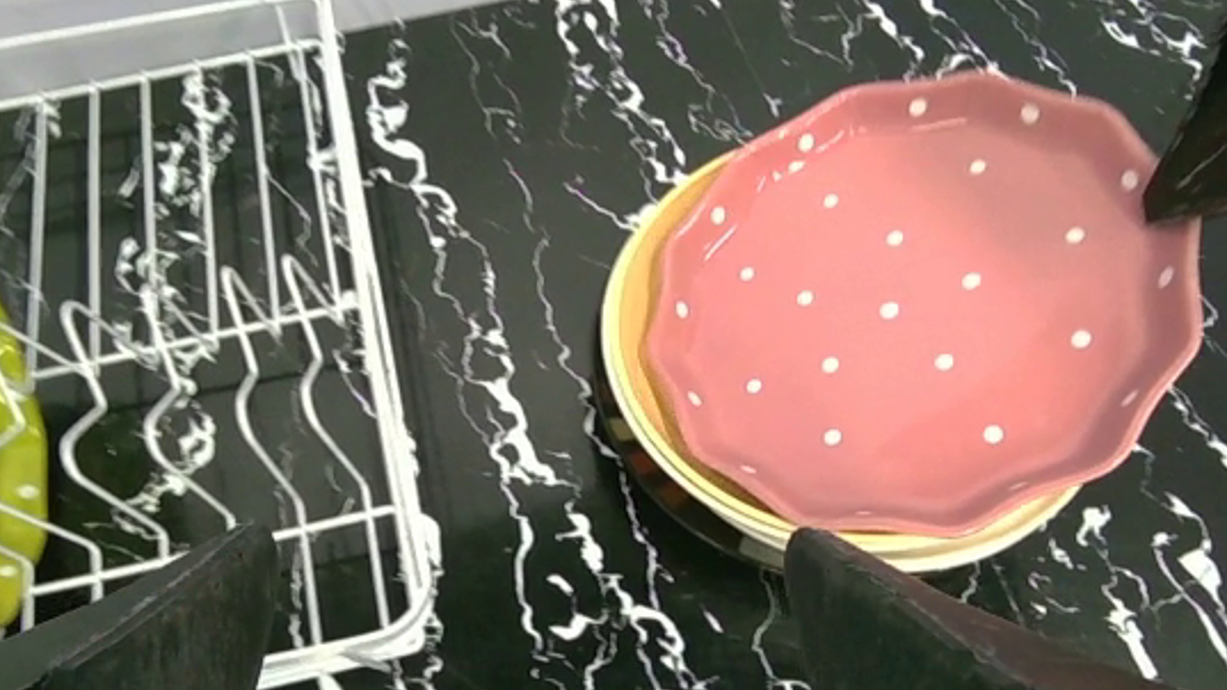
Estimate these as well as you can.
Is the pink plate located at (924, 323) over 10 cm across? (Y/N) Y
Should the pink plate located at (924, 323) be slid right or left to be centred horizontally, assuming the camera doesn't move? left
